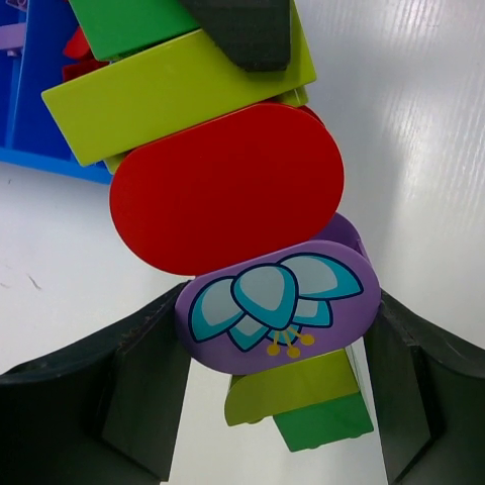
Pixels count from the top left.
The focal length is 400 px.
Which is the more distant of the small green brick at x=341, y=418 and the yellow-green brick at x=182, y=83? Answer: The small green brick.
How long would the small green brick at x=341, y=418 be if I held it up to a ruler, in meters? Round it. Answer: Around 0.03 m.
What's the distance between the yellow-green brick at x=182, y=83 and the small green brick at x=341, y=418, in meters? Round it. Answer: Around 0.11 m.
